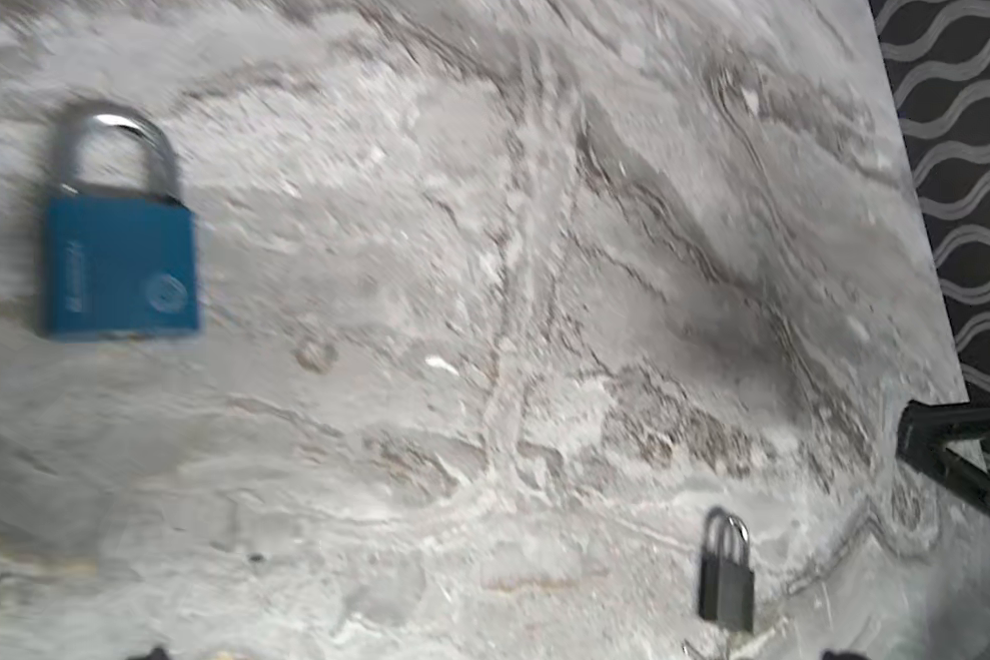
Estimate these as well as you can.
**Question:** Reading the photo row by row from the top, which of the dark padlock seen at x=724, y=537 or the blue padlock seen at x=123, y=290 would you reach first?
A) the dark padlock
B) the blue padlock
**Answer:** B

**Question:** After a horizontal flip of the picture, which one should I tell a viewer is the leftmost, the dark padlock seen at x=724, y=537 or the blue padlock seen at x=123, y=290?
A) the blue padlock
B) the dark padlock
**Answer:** B

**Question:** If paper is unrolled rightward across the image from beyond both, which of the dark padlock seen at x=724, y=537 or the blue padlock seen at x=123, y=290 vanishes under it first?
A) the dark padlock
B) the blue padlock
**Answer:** B

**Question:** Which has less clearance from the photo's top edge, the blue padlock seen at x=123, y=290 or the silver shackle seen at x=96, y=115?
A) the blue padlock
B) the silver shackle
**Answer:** B

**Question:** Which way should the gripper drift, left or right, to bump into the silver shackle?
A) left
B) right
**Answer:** A

